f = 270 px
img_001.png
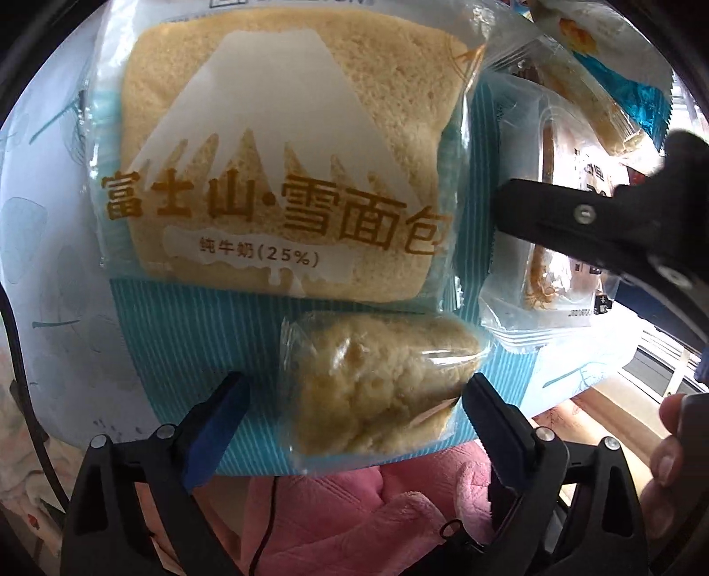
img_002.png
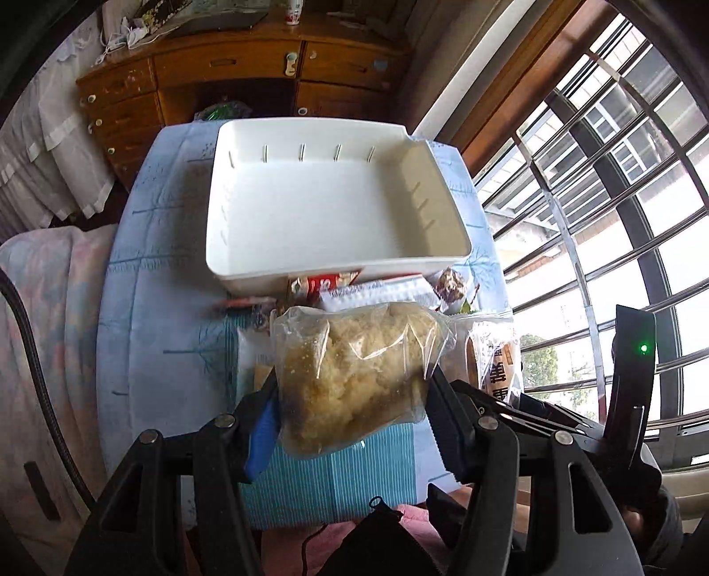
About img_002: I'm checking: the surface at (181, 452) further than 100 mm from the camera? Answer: no
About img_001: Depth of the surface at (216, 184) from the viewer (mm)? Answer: The depth is 61 mm.
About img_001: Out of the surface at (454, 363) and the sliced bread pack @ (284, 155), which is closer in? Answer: The sliced bread pack @ (284, 155), it seems.
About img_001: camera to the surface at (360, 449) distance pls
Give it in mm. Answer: About 95 mm.
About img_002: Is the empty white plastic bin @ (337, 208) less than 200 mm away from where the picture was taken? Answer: no
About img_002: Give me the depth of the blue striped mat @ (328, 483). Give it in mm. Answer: I'd estimate 266 mm.
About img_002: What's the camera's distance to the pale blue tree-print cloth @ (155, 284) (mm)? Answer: It's about 279 mm away.
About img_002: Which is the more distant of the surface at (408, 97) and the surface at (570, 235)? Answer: The surface at (408, 97) is deeper.
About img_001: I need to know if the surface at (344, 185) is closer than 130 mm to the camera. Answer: yes
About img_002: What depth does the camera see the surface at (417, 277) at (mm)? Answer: Roughly 327 mm from the viewpoint.
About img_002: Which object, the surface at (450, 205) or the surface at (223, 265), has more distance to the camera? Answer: Farther: the surface at (450, 205)
